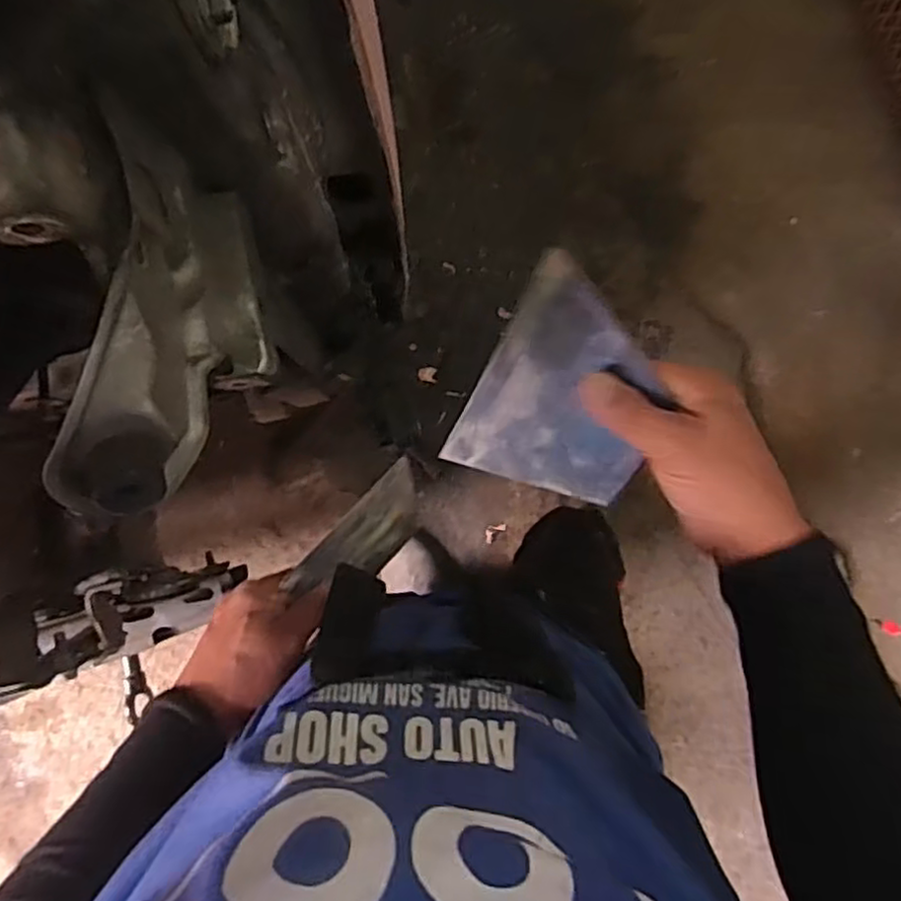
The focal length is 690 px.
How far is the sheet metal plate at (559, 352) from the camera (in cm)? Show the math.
Edges: (569, 253), (457, 465)
Actual size: about 13.3 cm
Size in the image = sqrt((569 - 457)^2 + (465 - 253)^2) = 240 px
Distance = focal length * actual size / size in the image = 690 * 13.3 / 240 = 38.2 cm
